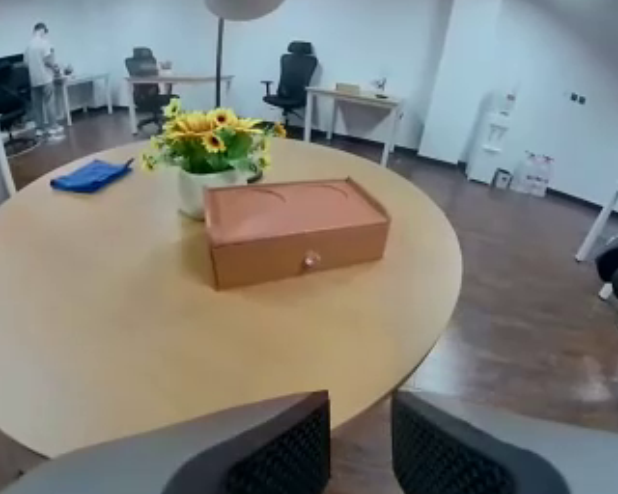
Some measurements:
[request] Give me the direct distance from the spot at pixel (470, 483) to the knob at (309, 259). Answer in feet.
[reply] 1.1 feet.
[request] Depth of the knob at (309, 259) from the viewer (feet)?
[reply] 1.2 feet.
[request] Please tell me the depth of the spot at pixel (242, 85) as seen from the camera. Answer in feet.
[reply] 11.8 feet.
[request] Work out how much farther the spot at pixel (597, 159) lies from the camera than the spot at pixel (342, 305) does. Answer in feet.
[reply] 7.2 feet.
